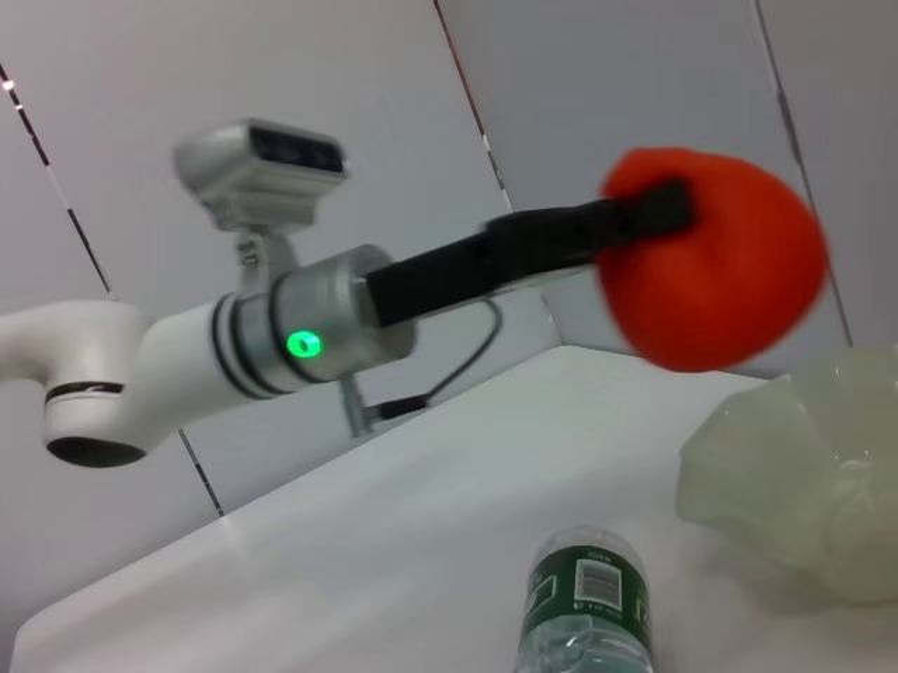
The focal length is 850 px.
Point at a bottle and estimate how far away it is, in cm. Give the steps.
Pixel: (590, 610)
Endpoints: (526, 600), (648, 600)
Apparent size = 648 - 526 = 122 px
Real size ≈ 5.6 cm
Distance from the camera = focal length × real size / apparent size = 850 × 5.6 / 122 = 39.0 cm
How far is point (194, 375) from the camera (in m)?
0.428
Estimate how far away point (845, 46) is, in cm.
48.4
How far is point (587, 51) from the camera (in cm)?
69.1
